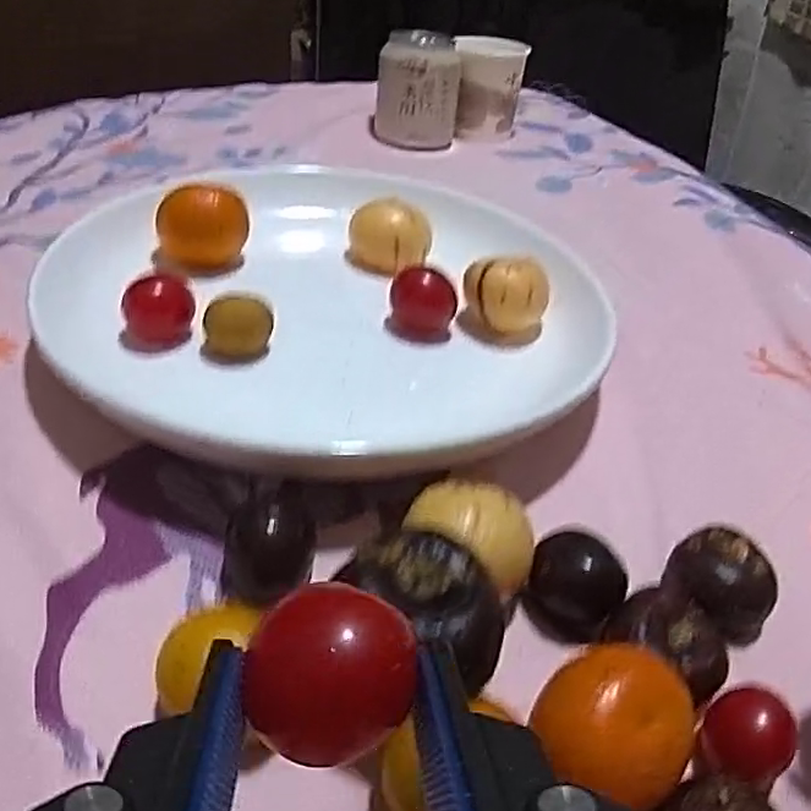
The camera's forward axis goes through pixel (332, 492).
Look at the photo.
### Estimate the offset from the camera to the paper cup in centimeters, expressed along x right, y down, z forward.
(13.3, -33.7, 53.2)

